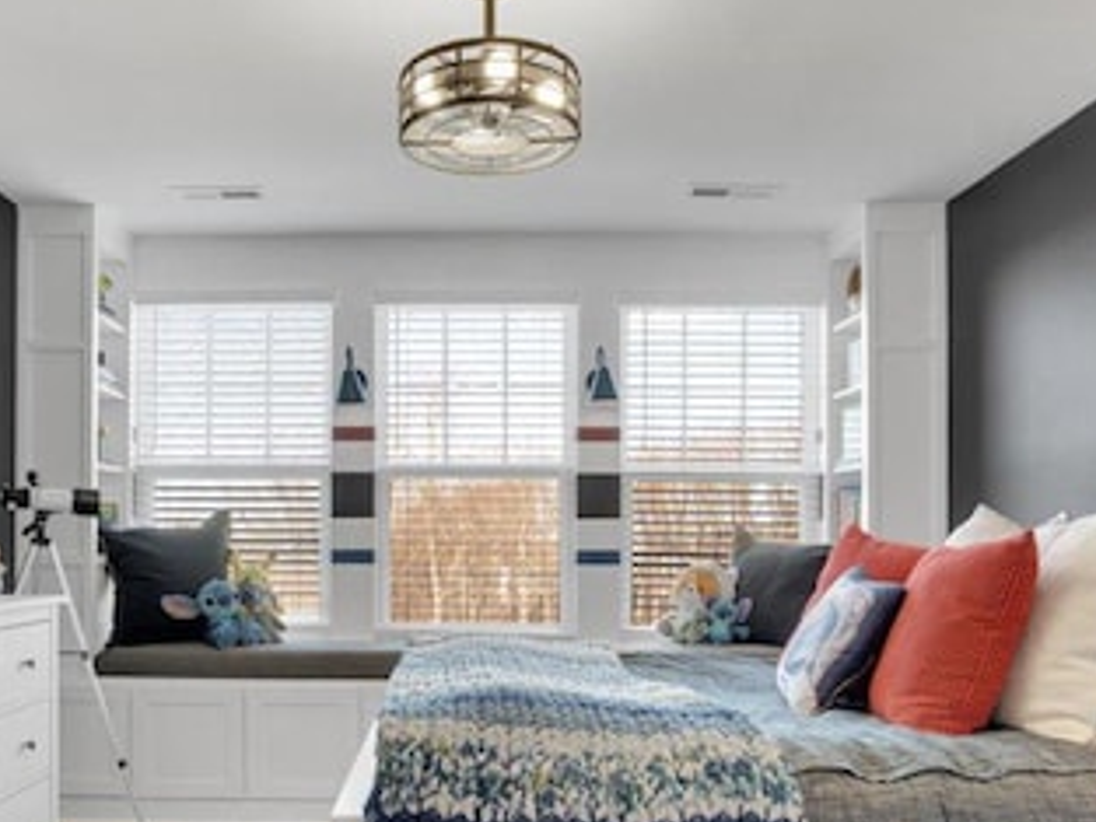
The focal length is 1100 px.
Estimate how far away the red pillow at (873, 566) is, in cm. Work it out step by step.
Endpoints: (813, 583), (930, 549)
Physical size: about 32.5 cm
Apparent size = sqrt((930 - 813)^2 + (583 - 549)^2) = 122 px
Distance from the camera = focal length * physical size / apparent size = 1100 * 32.5 / 122 = 293.0 cm
